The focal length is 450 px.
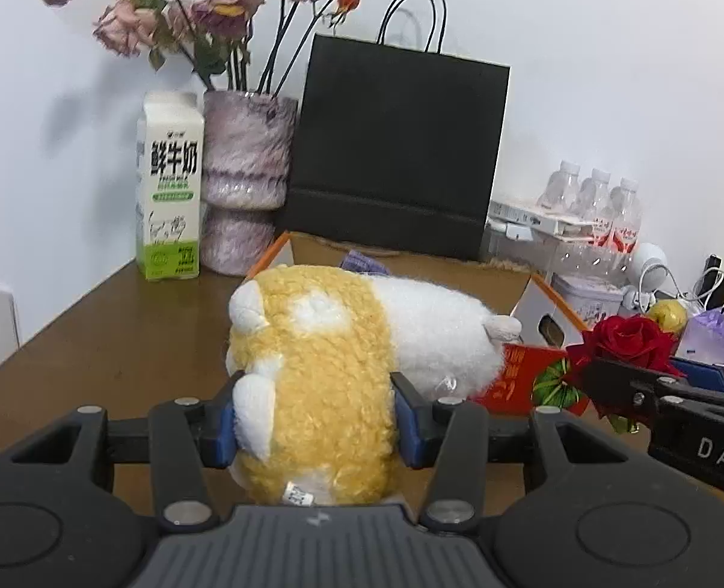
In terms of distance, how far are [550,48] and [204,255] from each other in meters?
0.608

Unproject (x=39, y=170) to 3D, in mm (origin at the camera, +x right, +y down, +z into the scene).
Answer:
(-562, -213, 616)

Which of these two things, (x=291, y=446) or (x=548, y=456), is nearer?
(x=548, y=456)

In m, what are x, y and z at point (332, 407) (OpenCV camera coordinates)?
(-0.008, 0.031, 0.120)

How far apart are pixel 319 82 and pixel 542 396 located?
0.426 meters

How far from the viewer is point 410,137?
0.524m

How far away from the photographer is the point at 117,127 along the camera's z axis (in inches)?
23.67

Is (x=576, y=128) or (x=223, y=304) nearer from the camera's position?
(x=223, y=304)

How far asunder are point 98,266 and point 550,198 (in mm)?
762

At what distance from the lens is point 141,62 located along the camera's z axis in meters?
0.568

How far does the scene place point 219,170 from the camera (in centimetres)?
51.1

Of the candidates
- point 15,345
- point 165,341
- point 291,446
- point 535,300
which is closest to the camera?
point 291,446

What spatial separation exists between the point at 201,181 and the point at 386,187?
23.1cm

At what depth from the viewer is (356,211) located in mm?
551

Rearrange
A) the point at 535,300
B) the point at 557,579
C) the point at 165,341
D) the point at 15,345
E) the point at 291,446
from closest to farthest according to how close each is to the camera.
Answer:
the point at 557,579 < the point at 291,446 < the point at 165,341 < the point at 535,300 < the point at 15,345

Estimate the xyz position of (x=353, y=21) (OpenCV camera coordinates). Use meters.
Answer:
(-0.005, -0.393, 0.564)

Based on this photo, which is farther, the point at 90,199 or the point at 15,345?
the point at 15,345

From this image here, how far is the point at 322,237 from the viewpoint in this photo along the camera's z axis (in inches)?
22.09

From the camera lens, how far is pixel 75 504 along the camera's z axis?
0.174 ft

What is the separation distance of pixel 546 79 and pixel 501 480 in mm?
585

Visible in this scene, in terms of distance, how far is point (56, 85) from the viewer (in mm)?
566

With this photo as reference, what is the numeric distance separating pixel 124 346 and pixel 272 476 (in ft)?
1.052

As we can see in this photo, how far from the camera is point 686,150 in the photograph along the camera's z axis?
2.073 ft
